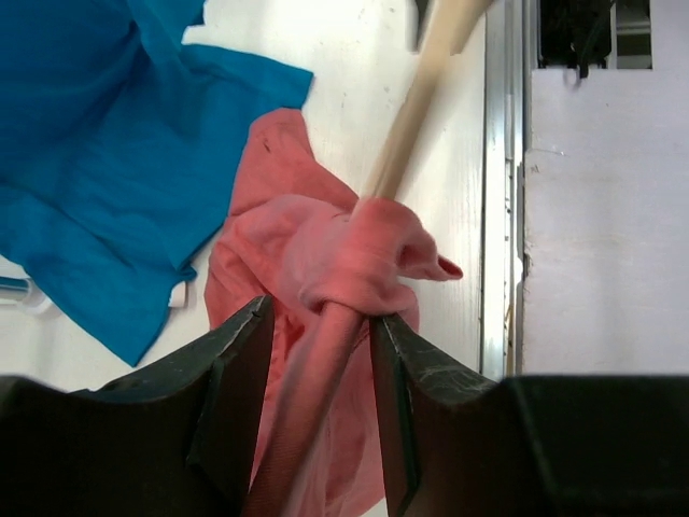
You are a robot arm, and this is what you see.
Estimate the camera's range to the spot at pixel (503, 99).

Around 18.1 inches.

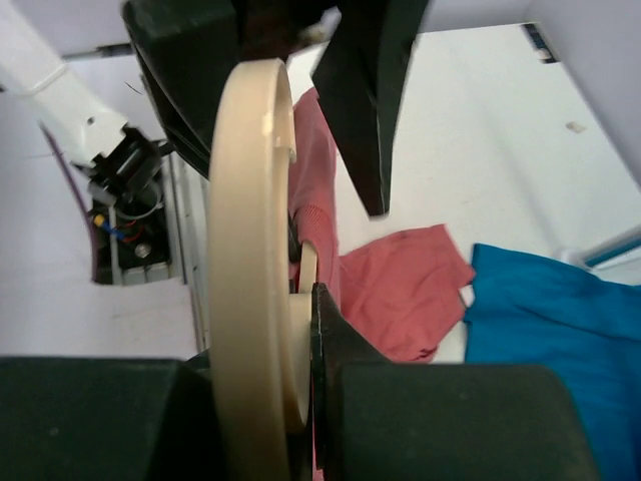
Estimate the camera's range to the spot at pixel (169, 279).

Around 20.9 inches.

